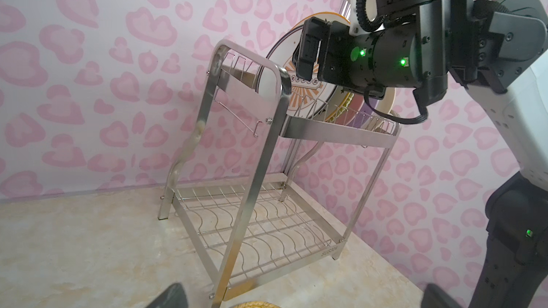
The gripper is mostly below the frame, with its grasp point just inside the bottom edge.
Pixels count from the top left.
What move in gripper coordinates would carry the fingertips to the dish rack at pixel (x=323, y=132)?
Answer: The gripper should go 1.3 in to the right, 2.2 in down and 11.9 in forward.
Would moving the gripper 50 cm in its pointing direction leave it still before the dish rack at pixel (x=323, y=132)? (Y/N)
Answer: N
